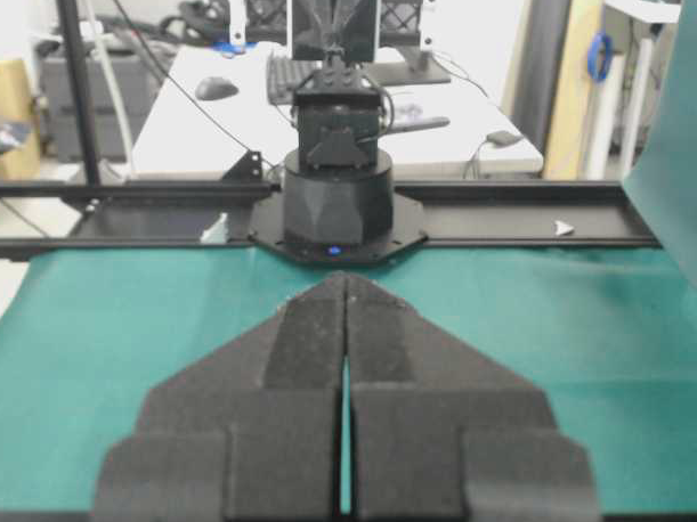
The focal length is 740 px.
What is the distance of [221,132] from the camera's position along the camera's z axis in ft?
4.00

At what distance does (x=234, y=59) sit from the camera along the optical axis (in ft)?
5.41

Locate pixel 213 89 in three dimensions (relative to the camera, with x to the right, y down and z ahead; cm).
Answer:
(-25.1, -32.1, 138.9)

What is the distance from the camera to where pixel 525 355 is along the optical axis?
666 millimetres

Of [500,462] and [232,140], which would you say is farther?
[232,140]

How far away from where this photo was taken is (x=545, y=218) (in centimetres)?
92.6

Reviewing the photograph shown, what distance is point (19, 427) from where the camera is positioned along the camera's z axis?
22.06 inches

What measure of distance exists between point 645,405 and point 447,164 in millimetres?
594

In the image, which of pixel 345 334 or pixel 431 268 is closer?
pixel 345 334

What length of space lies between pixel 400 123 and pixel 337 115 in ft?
1.79

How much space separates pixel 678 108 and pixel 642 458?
0.34 m

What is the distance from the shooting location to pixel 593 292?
76.8 centimetres

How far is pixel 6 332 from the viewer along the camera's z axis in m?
0.68

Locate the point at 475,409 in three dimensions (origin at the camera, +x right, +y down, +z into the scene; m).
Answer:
(0.015, 0.018, 0.089)

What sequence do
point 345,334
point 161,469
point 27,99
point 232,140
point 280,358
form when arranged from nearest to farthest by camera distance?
1. point 161,469
2. point 280,358
3. point 345,334
4. point 232,140
5. point 27,99

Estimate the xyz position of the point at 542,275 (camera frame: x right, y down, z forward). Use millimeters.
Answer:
(209, 15, 798)

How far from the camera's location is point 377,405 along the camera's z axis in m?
0.10

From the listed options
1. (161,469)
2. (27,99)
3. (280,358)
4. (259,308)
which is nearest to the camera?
(161,469)

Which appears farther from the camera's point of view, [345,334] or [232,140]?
[232,140]

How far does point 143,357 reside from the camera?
2.115ft

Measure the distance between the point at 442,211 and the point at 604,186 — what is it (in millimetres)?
231
